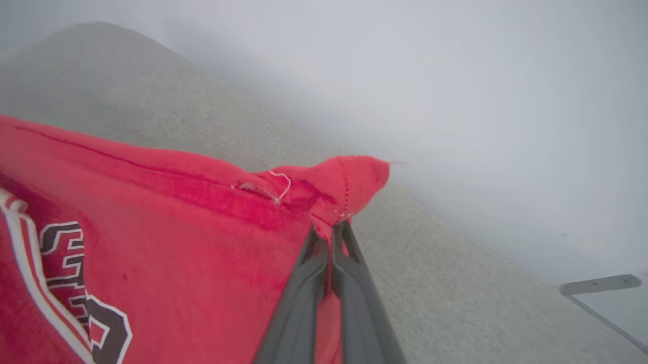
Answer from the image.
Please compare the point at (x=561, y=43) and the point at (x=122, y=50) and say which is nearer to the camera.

point at (x=561, y=43)

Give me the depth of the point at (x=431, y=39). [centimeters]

26.8

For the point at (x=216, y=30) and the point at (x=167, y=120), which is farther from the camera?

point at (x=216, y=30)

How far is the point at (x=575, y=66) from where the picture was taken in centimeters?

21.7

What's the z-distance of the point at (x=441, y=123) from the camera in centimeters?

34.5

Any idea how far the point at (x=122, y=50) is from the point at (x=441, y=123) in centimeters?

51.2

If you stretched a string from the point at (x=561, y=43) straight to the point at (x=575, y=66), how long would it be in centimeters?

2.8

